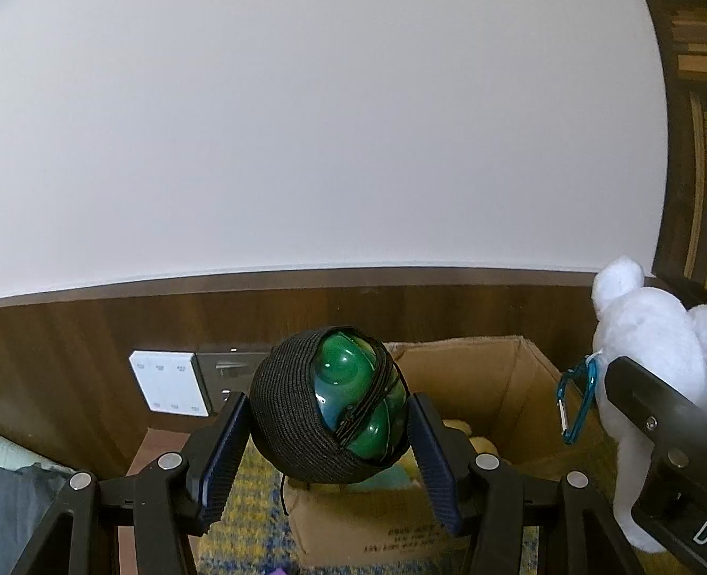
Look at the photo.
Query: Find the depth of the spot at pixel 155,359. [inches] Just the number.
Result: 12.2
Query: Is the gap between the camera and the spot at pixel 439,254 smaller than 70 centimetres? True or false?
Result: True
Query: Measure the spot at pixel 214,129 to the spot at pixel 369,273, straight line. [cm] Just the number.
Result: 21.0
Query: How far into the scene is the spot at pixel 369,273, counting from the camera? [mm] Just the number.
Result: 316
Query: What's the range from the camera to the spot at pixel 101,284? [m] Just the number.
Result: 0.317
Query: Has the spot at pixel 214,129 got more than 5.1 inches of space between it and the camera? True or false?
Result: True
